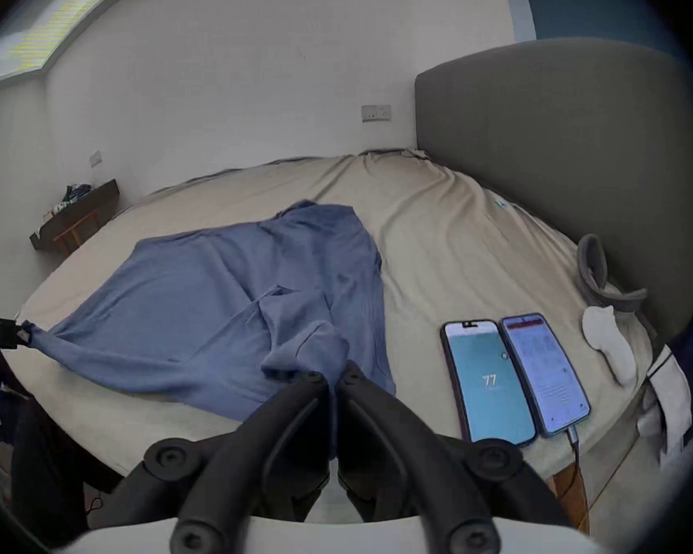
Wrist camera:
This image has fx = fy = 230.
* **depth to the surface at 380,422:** 2.5 in
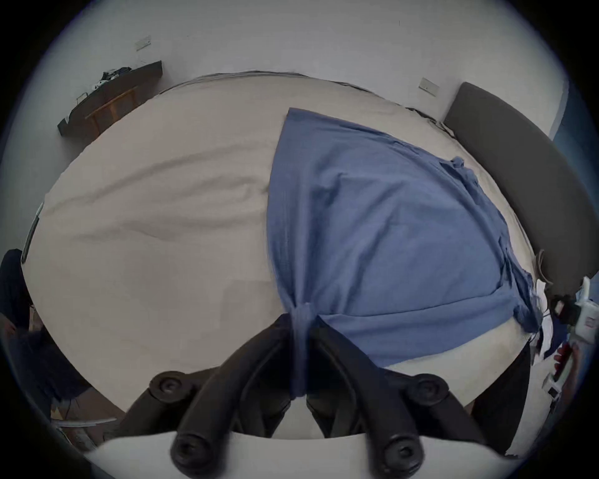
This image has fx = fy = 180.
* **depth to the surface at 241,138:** 10.4 in
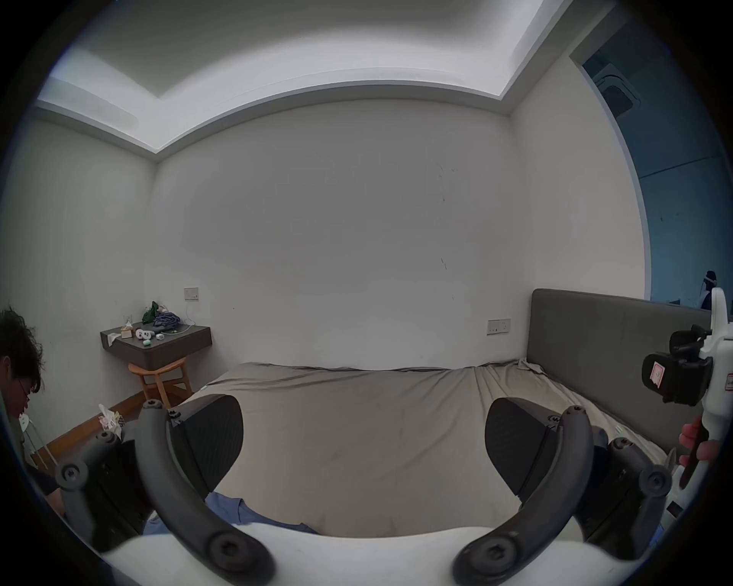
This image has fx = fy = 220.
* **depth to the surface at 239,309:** 52.0 in
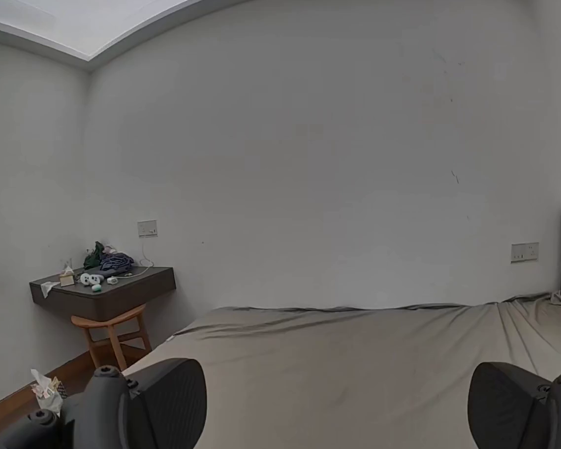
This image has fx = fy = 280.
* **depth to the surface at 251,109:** 57.3 in
